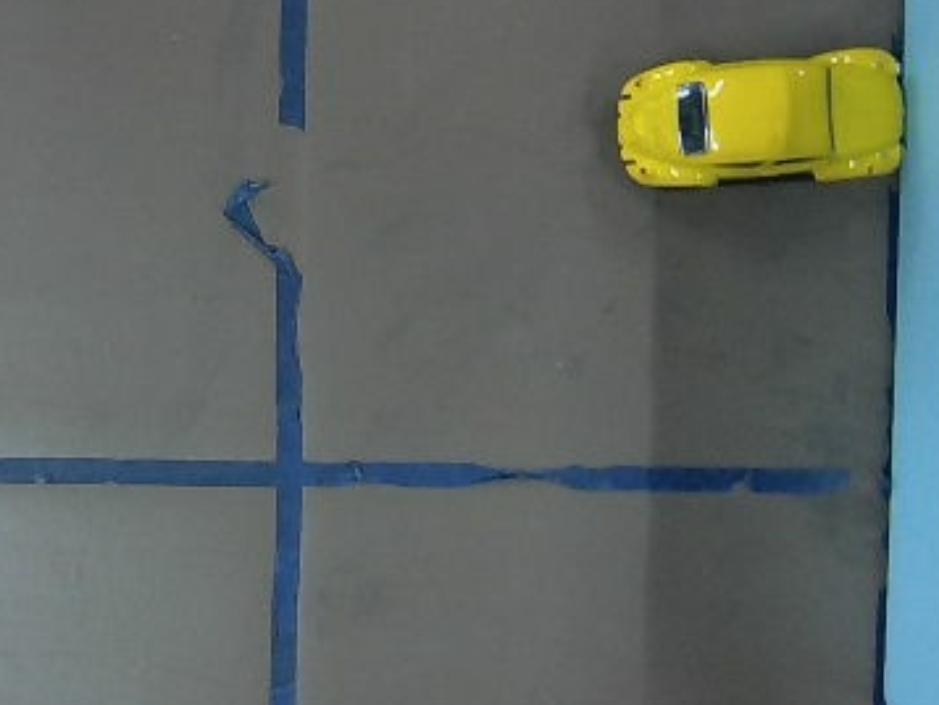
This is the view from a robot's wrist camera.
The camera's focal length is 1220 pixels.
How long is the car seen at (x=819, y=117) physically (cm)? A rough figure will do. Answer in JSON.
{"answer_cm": 11}

